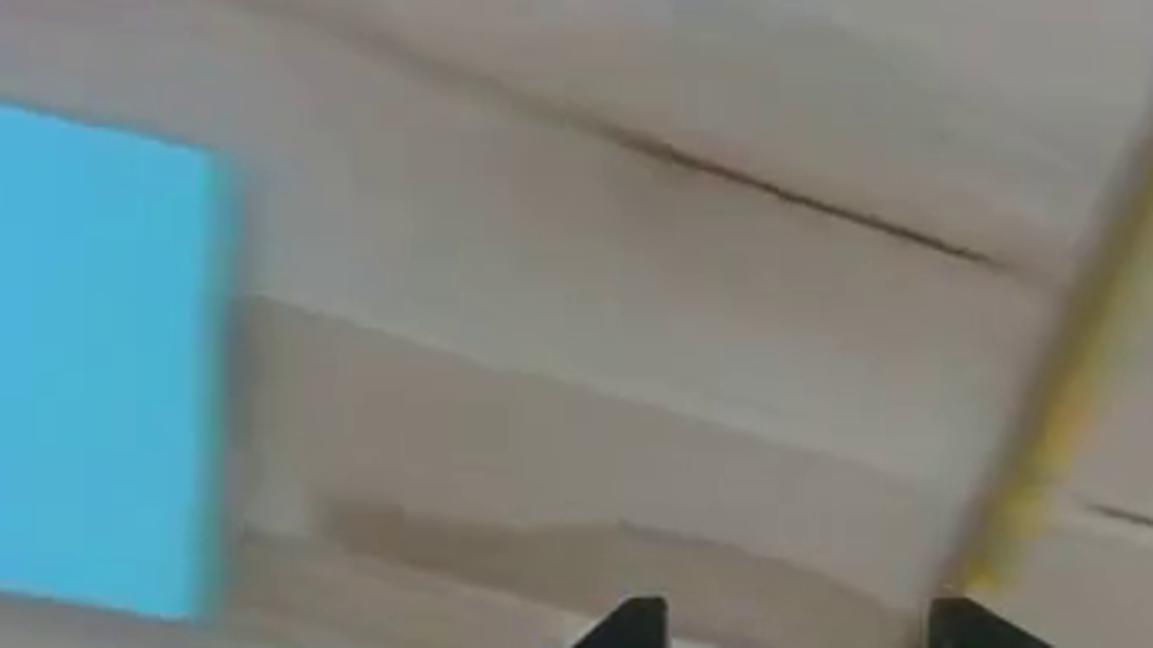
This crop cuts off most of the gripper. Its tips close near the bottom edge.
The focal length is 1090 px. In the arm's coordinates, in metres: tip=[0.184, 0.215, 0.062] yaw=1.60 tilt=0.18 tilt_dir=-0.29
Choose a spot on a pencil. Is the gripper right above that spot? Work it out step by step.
Pencil: pixel (1151, 225)
Going straight down, the gripper lands at: (815, 348)
Gap right in the picture ≈ 0.048 m
Gap up in the picture ≈ 0.021 m
Picture right, in the arm's axes = (cos(yaw), sin(yaw)) = (cos(1.60), sin(1.60)) = (-0.029, 1.000)
Picture up, in the arm's axes = (-sin(yaw), cos(yaw)) = (-1.000, -0.029)
Move = gap right · picture right + gap up · picture up = 0.048 · (-0.029, 1.000) + 0.021 · (-1.000, -0.029) = (-0.022, 0.047) m
Goal = tip + move = (0.184, 0.215) + (-0.022, 0.047) = (0.162, 0.262) m
Length of the move = √((-0.022)² + 0.047²) = 0.052 m
Lined up (within 0.02 m)? 0.052 ≥ 0.02, so no
